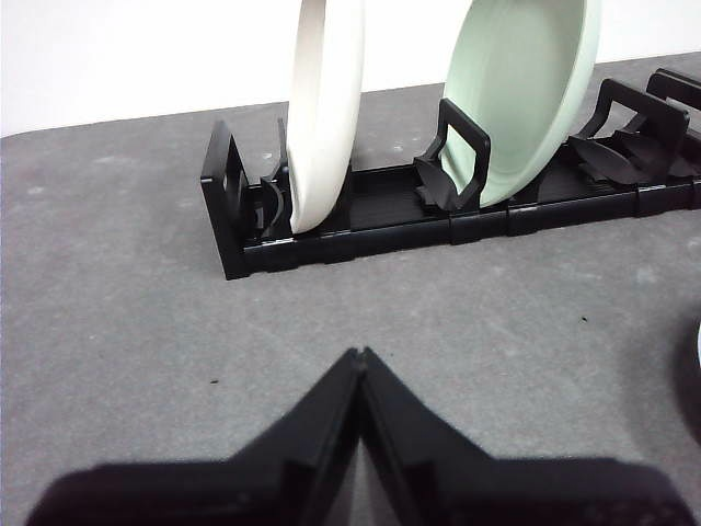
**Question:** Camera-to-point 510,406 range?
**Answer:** The camera is separated from point 510,406 by 25.1 centimeters.

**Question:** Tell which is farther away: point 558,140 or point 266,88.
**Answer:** Of the two, point 558,140 and point 266,88, the farther is point 266,88.

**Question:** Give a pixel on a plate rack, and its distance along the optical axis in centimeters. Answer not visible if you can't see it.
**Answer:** 362,214, 41.8 centimeters

